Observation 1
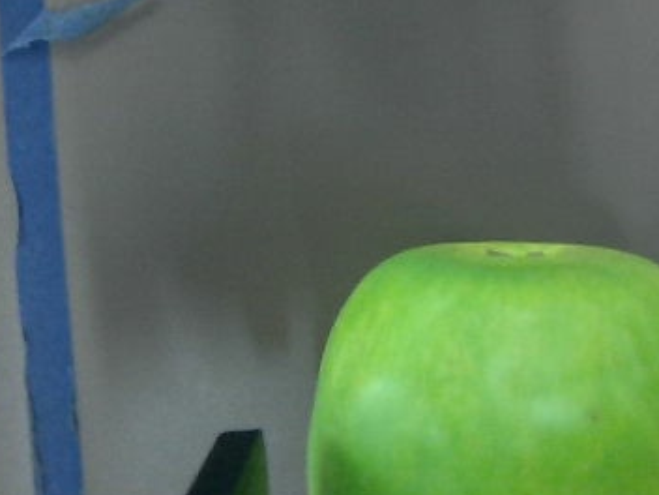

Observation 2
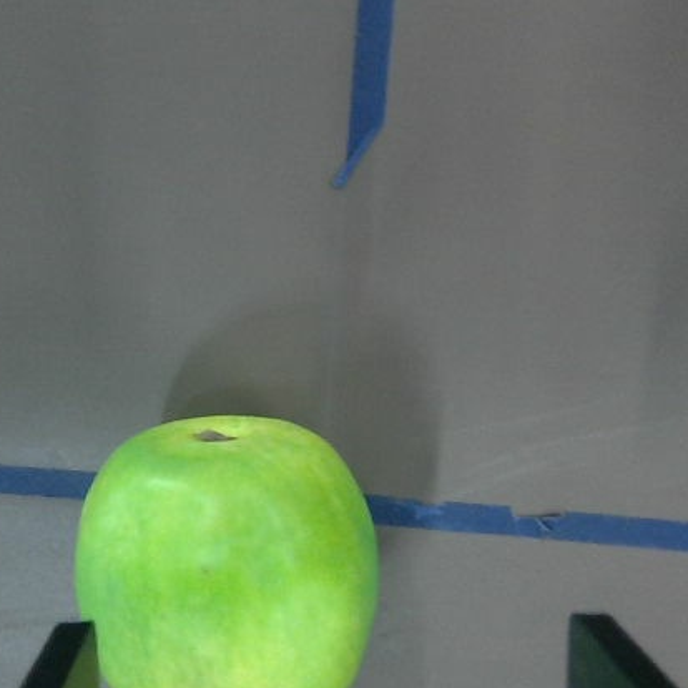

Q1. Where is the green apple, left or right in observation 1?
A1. Right.

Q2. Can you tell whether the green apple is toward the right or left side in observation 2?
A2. Left.

